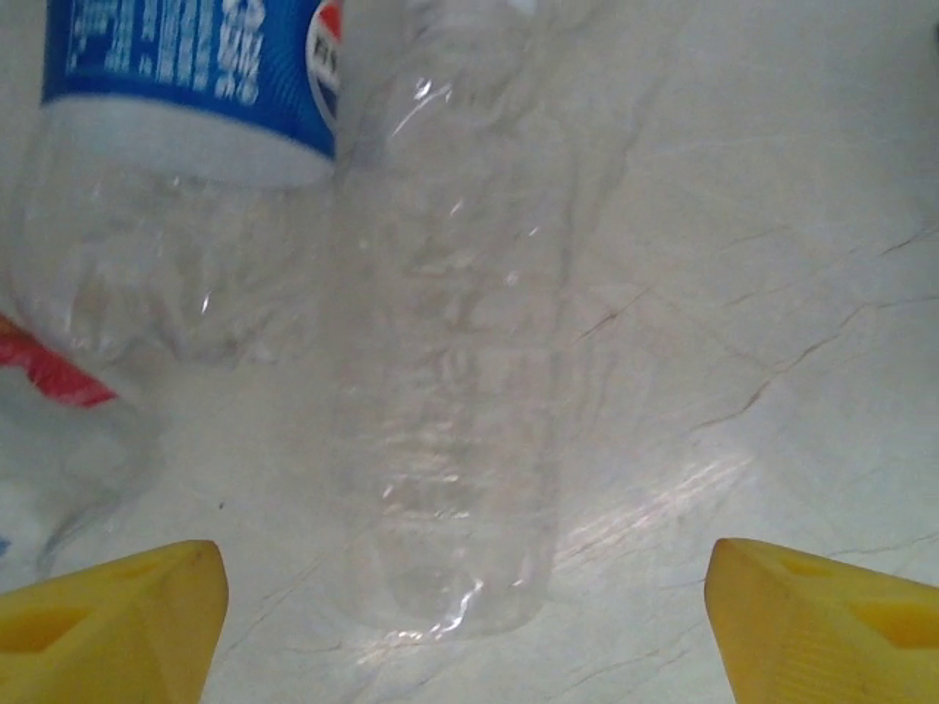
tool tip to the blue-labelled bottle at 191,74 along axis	0.041 metres
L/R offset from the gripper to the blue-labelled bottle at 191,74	0.047 metres left
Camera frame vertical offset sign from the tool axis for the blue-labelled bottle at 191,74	up
